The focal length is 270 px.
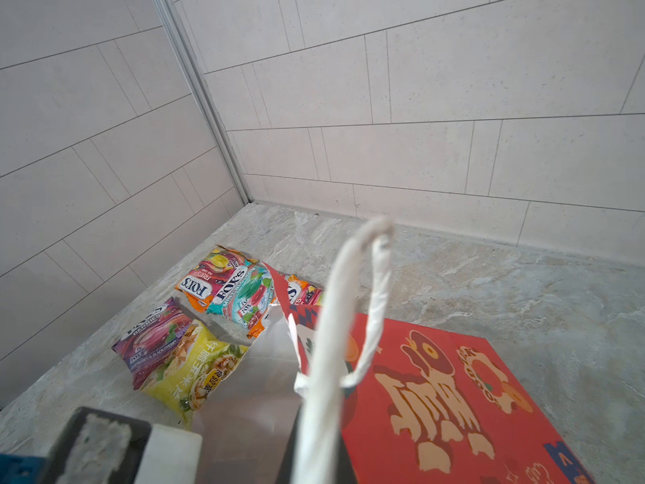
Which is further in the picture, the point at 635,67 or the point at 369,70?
the point at 369,70

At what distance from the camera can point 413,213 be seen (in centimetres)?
60.0

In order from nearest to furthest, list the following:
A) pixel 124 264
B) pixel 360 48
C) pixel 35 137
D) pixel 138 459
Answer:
pixel 138 459 < pixel 360 48 < pixel 35 137 < pixel 124 264

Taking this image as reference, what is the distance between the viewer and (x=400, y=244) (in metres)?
0.556

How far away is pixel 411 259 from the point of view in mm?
518

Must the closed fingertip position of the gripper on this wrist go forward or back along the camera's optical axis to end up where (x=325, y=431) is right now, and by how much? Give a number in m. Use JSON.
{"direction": "back", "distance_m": 0.017}

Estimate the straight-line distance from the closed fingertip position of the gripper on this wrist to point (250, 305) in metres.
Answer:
0.412

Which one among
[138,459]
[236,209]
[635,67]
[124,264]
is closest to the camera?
[138,459]

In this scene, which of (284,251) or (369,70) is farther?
(284,251)

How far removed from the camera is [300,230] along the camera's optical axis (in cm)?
68.0

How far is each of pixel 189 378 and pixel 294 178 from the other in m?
0.513

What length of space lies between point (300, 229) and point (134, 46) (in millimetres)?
521

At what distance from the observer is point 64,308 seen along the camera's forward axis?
57.2 cm

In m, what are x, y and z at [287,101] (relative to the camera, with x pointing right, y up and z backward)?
(-0.079, 0.287, -0.615)

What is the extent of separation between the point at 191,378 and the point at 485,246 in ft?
1.749

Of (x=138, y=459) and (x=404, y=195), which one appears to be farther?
(x=404, y=195)

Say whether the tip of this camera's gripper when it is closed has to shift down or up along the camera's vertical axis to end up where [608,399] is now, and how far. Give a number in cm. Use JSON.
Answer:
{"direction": "down", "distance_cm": 10.5}

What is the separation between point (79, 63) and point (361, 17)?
548mm

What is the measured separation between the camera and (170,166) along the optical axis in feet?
2.310

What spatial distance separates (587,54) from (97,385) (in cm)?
84.9

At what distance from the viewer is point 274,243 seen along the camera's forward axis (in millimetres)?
662

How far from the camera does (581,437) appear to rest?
27.7 centimetres

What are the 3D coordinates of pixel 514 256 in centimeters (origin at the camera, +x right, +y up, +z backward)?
(32.7, -2.5, -47.2)

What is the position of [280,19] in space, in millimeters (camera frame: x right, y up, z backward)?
(-78, 380, -522)

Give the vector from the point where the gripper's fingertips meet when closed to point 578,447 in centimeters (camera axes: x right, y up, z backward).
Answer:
(26.5, -13.9, -18.0)

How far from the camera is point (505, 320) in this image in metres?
0.389

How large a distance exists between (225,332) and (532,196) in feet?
1.866
